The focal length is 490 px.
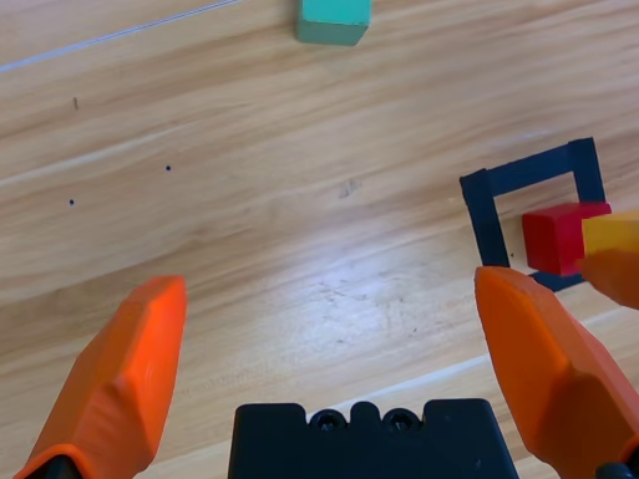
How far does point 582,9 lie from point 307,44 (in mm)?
193

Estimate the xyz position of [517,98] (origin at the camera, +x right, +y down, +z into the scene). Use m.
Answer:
(0.137, -0.098, 0.349)

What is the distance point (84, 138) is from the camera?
1.031 ft

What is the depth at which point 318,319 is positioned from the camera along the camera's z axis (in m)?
0.344

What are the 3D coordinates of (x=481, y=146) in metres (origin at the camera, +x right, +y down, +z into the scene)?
(0.113, -0.065, 0.349)

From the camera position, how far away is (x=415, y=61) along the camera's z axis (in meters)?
0.338

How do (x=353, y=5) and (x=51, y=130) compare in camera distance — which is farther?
(x=51, y=130)

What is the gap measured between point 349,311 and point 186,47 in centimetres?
20.7

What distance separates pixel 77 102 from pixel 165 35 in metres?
0.071

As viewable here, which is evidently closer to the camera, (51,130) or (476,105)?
(51,130)

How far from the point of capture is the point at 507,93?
348mm

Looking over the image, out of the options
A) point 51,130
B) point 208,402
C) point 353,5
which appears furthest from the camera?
point 208,402

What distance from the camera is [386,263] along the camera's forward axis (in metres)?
0.347

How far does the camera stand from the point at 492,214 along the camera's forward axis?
0.354 meters

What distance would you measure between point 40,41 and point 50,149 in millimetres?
67

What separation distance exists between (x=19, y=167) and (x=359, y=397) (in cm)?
27.9

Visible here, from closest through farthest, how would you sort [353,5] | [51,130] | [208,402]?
1. [353,5]
2. [51,130]
3. [208,402]

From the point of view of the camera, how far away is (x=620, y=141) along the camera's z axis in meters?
0.362

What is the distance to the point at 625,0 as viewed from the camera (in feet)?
1.158

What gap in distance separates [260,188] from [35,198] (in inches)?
5.80

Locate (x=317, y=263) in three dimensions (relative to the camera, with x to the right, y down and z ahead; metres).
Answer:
(-0.002, 0.017, 0.341)

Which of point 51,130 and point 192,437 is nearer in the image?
point 51,130

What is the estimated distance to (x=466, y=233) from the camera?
353 mm
